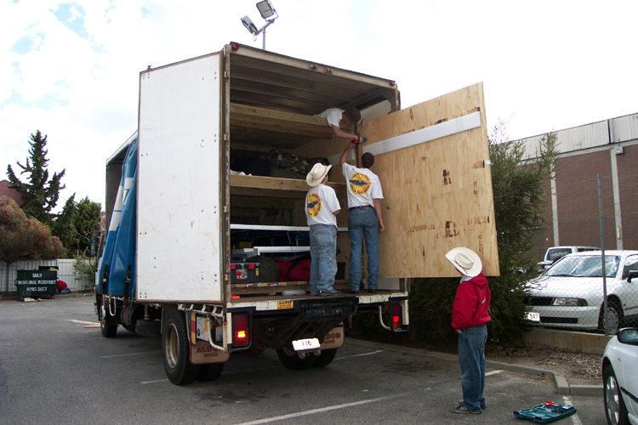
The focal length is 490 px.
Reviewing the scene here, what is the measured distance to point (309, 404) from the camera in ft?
16.8

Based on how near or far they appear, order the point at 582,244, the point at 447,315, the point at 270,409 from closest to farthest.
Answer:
the point at 270,409, the point at 447,315, the point at 582,244

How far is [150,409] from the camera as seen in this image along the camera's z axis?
16.3 ft

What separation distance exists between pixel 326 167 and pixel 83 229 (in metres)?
31.3

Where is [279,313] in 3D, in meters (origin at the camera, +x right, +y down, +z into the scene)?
(-0.41, 1.05, 5.13)

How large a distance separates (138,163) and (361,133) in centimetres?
296

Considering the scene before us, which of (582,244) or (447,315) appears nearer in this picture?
(447,315)

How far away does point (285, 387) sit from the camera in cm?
591

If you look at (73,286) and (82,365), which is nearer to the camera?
(82,365)

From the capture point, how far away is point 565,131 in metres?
28.8

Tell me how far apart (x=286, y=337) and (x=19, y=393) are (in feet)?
10.5

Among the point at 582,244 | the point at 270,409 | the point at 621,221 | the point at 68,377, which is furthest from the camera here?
the point at 582,244

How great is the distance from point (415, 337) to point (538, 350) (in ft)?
6.60

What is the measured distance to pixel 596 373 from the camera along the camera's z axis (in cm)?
598

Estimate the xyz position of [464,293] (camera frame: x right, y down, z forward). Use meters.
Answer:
(1.35, 0.76, 4.60)

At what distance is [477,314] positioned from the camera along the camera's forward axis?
15.0 ft

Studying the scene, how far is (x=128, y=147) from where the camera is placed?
7559mm

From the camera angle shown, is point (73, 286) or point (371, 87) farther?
point (73, 286)

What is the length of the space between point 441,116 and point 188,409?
4.16 metres

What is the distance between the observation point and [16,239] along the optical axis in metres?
24.1

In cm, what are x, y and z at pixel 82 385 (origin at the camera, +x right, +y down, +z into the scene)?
(-292, 213, 607)

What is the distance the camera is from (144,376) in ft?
21.6

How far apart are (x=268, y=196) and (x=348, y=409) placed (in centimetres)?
403
